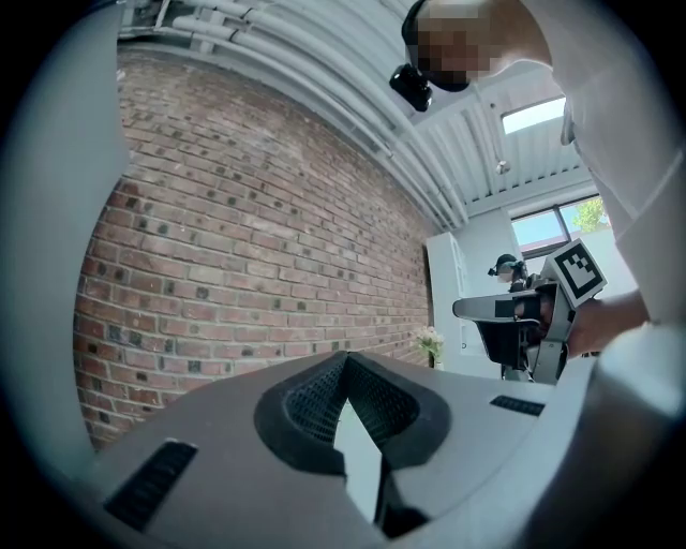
Check whether the distance from the camera to pixel (455,278) exceeds 90 cm. (Y/N)
Y
Quick check: how far is pixel (392,197) from pixel (205,265)?
149.4 cm
Tell me how far into the scene pixel (313,395) sits, measured from the camera.
7.3 cm
Which is the far one, pixel (392,197) or pixel (293,178)?
pixel (392,197)
